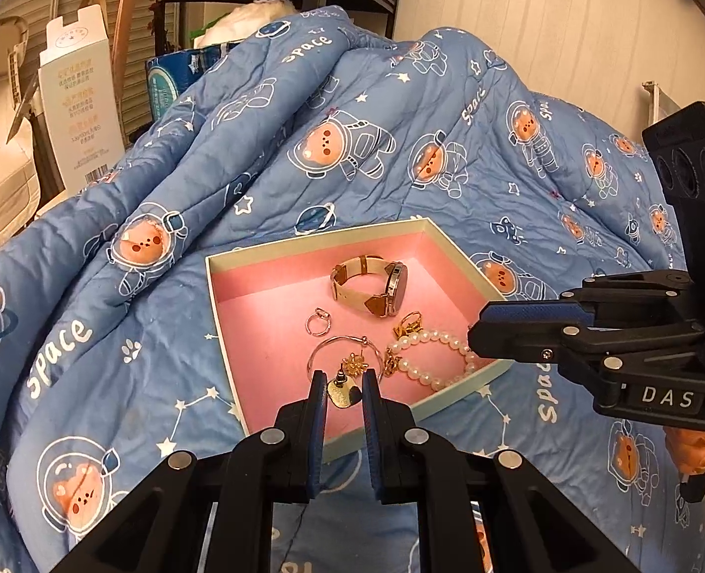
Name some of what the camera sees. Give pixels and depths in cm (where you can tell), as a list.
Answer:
- watch [376, 289]
- quilt [396, 139]: 31.4 cm
- pearl bracelet [438, 358]
- gold disc earring [339, 393]
- tall white carton [80, 108]
- silver ring [319, 320]

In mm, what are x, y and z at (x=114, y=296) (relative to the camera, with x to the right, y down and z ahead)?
(-176, 5, 175)

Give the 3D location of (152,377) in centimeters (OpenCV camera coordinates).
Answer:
(-13.6, 6.1, 16.8)

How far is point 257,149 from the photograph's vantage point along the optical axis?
26.4 cm

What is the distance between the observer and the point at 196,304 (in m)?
0.221

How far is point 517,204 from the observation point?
1.319ft

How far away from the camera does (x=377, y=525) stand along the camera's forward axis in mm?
134

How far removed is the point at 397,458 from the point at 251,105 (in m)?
0.308

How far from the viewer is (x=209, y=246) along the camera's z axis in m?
0.276

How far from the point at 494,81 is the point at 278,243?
394mm

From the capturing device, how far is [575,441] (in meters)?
0.176

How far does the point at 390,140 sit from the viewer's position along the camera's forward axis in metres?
0.311

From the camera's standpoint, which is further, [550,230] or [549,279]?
[550,230]

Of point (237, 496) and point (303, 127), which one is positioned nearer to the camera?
point (237, 496)

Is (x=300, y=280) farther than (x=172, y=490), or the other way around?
(x=300, y=280)

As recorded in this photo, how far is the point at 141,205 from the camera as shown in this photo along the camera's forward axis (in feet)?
0.689

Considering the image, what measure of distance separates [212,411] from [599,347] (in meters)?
0.203

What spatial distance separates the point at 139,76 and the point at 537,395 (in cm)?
118.1
